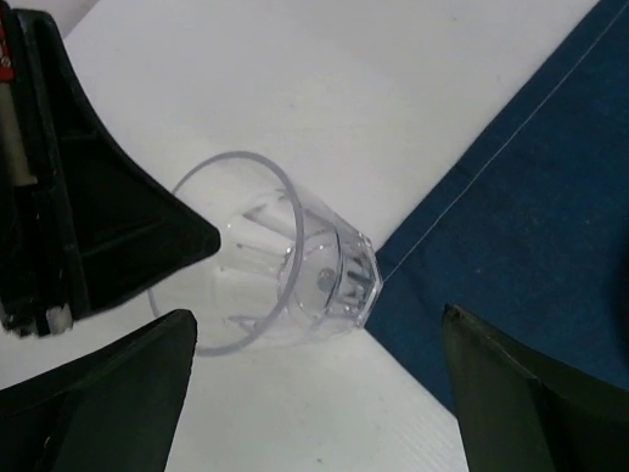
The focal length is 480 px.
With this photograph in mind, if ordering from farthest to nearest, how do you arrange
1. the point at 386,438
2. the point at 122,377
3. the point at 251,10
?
the point at 251,10
the point at 386,438
the point at 122,377

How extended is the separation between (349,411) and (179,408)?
0.227 m

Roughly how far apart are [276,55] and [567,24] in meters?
0.232

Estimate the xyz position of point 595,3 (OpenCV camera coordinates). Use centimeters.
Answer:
(21.2, -17.6, 35.8)

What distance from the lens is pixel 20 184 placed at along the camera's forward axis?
5.56 inches

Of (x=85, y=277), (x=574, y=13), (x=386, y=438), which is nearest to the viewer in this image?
(x=85, y=277)

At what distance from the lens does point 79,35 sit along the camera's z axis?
1.600 ft

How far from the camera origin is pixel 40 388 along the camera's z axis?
0.086 m

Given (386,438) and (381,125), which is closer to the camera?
(386,438)

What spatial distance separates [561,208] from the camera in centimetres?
32.9

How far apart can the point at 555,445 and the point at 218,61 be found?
42.8 cm

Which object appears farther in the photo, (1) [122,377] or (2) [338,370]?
(2) [338,370]

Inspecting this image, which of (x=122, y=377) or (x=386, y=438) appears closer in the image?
(x=122, y=377)

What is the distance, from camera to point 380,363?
0.339m

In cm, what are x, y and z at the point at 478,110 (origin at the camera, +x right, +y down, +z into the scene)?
(12.5, -9.5, 36.3)

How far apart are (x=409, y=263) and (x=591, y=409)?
283 millimetres

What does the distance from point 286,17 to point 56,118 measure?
31.9 cm

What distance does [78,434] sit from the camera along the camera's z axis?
8.2 cm

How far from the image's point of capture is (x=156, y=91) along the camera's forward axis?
0.446m

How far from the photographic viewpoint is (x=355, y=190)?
374 mm

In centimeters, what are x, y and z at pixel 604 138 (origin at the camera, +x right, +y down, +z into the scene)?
(20.5, -6.9, 33.2)

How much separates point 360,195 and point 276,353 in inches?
5.36

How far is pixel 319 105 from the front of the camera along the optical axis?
15.70 inches
